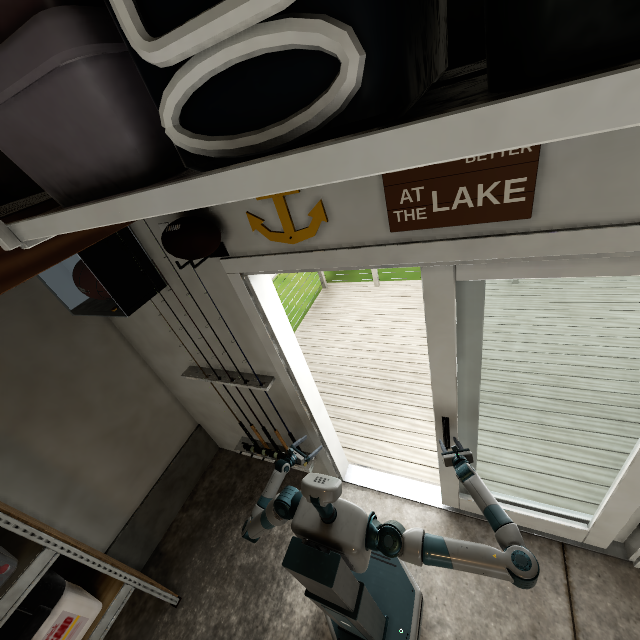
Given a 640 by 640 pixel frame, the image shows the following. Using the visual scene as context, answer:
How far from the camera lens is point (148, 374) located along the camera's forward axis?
2.52 meters

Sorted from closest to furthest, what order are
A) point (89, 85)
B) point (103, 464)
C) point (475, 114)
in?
1. point (475, 114)
2. point (89, 85)
3. point (103, 464)

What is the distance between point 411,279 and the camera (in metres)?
4.73

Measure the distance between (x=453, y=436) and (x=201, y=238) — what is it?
5.212 feet

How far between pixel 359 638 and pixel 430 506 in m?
0.93

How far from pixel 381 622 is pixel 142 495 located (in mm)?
1970

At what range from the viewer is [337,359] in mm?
3770

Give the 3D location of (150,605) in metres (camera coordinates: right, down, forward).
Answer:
(-1.244, 2.096, 2.275)

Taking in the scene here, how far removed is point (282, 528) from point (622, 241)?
2696 mm

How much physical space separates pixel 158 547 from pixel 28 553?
1.30m

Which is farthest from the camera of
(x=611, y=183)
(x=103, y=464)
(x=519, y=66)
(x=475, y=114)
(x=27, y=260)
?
(x=103, y=464)

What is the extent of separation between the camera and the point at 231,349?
6.219 feet

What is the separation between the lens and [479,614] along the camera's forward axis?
5.892ft

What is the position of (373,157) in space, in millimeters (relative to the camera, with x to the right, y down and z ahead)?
(47, -144, 275)

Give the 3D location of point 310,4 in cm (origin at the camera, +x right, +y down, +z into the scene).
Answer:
(-0.8, -27.5, 27.0)

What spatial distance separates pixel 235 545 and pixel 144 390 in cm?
142.0

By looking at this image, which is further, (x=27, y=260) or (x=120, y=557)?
(x=120, y=557)

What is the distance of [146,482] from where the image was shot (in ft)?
8.28

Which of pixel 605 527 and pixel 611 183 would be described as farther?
pixel 605 527

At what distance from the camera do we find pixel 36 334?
6.123 feet

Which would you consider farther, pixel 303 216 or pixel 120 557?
pixel 120 557

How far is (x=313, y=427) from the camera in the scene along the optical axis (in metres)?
2.12

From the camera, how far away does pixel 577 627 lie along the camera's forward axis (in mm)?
1662
